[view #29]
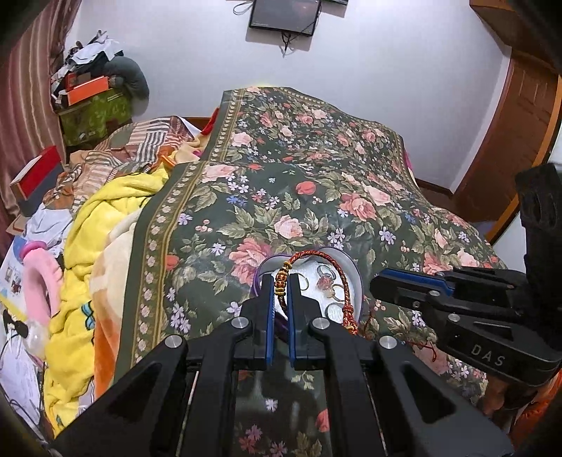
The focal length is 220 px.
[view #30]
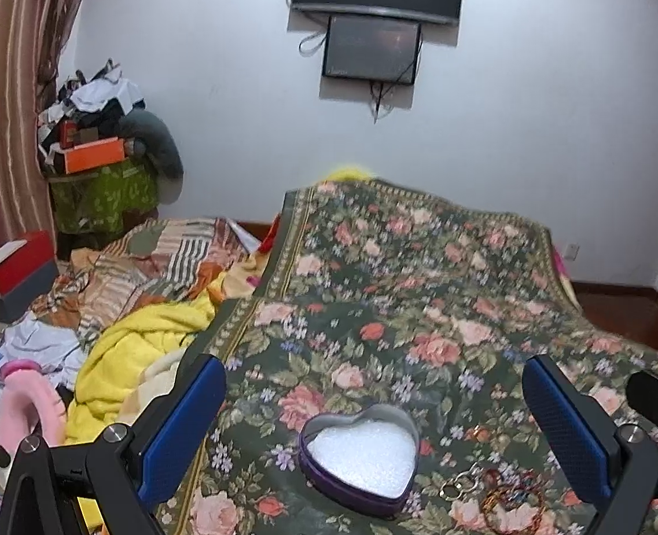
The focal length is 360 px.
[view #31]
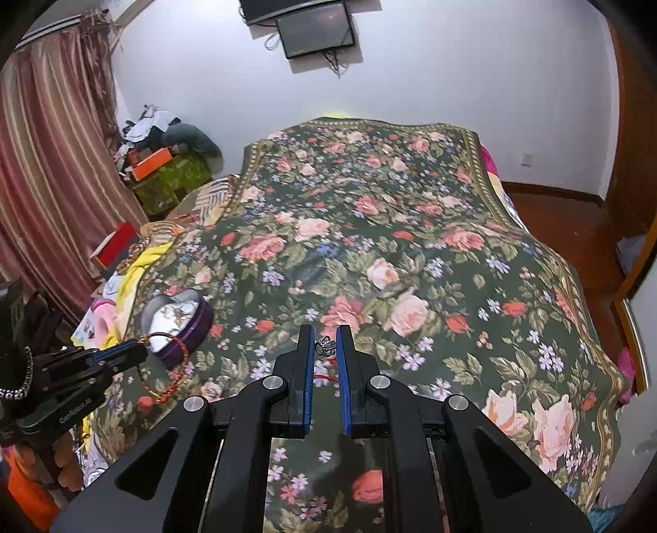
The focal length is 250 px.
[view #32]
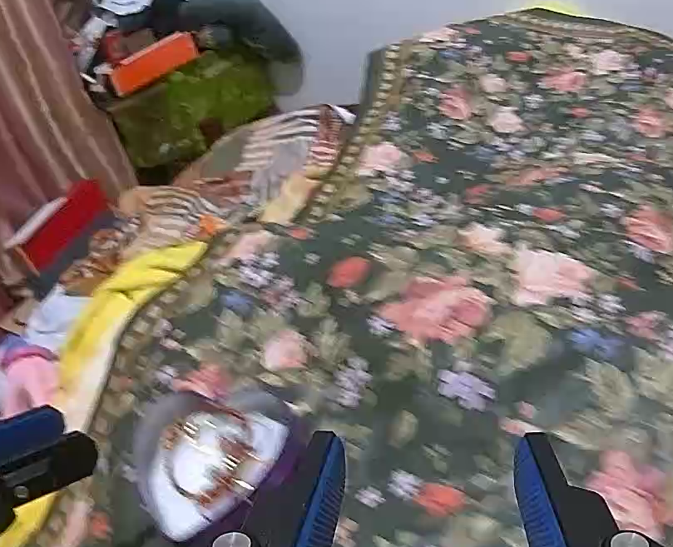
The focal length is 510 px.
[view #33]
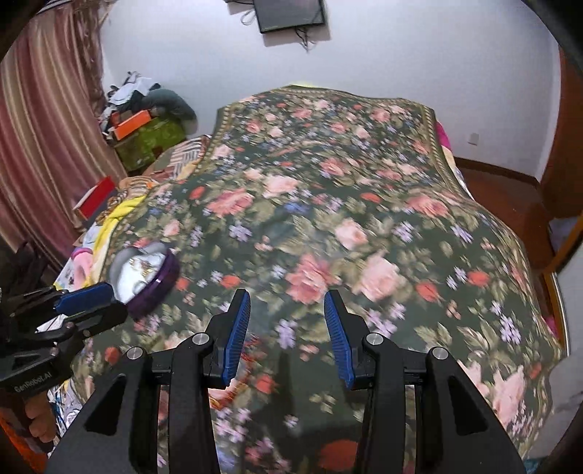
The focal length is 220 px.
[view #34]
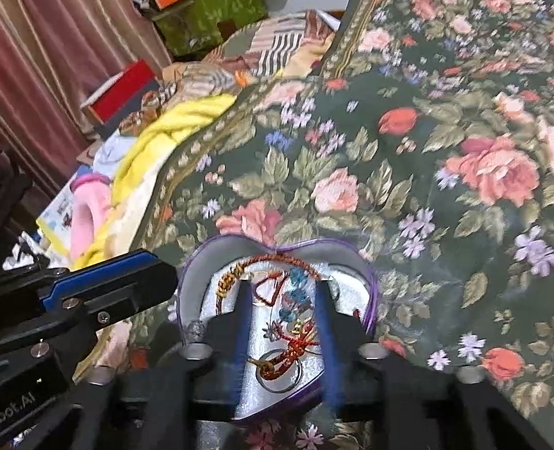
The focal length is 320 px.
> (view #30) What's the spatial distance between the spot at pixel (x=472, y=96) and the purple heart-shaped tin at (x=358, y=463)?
1.571 m
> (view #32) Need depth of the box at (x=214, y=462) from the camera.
0.260 m
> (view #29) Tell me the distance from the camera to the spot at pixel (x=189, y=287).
0.179 m
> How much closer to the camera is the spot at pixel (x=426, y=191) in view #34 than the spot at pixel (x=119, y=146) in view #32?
1.576 m
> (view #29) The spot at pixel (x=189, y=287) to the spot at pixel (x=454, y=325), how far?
0.199 m
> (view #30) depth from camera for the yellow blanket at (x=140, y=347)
0.443 m
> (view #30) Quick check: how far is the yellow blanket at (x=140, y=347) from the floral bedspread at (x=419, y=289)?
0.441 m
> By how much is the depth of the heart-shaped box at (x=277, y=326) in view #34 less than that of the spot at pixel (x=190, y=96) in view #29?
1.061 m
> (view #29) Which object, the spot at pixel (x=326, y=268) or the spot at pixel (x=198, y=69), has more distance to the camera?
the spot at pixel (x=198, y=69)
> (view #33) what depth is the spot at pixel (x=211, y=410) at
0.146 m
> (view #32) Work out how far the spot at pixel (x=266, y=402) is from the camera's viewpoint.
0.272 m
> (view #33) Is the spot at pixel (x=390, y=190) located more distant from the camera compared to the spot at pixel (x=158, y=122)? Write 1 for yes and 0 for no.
0
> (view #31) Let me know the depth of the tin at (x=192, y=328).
0.261 m
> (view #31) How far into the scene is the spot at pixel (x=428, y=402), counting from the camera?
0.070 m
